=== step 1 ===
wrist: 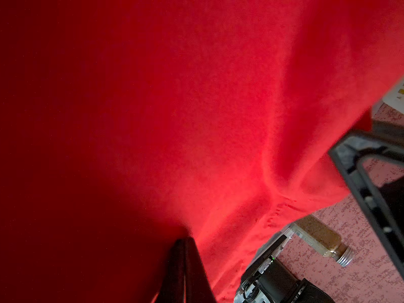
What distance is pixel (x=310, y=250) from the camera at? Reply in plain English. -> I'd estimate 631 millimeters.
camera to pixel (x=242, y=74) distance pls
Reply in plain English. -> I'd say 66 millimeters.
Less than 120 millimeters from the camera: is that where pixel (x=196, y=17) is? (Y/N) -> Y
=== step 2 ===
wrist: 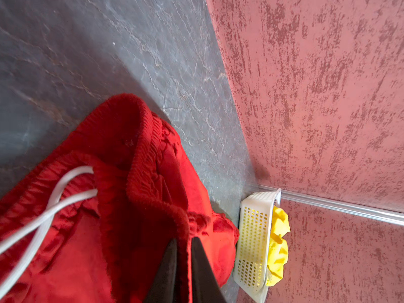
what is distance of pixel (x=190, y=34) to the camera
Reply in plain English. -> Close to 269 millimeters.
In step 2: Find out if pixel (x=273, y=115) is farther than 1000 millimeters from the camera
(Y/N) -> N
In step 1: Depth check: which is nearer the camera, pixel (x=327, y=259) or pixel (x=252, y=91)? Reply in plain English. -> Pretty sure it's pixel (x=252, y=91).
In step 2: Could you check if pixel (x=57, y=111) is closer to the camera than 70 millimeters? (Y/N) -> N
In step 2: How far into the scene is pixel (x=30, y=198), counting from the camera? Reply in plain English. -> Around 104 millimeters.
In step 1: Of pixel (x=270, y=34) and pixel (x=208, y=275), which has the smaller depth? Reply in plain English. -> It's pixel (x=270, y=34).
